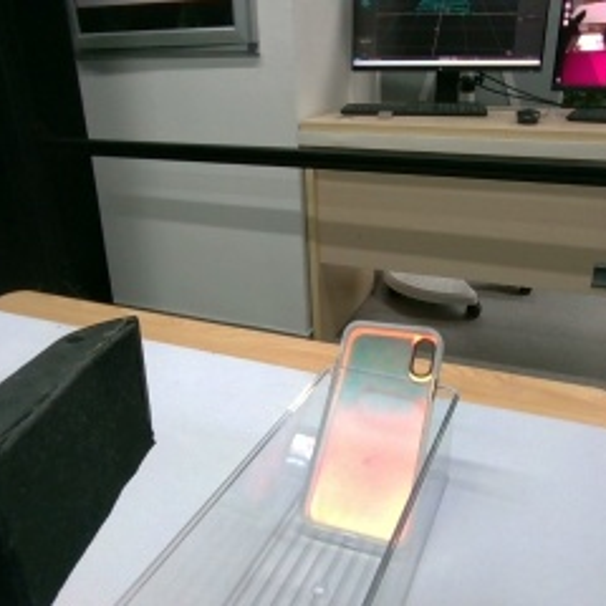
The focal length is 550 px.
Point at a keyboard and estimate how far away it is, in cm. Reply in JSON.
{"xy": [587, 114], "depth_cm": 146.9}
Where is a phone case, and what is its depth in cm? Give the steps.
Location: (374, 425)
Edge pixels: (352, 531), (397, 327)
Size in the image = √((397 − 352)² + (531 − 327)²) = 209 px
Real size ≈ 14.3 cm
Depth = focal length × real size ÷ size in the image = 550 × 14.3 ÷ 209 = 37.6 cm
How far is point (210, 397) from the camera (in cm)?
50.2
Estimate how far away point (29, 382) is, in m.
0.071
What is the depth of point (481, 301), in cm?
221.7
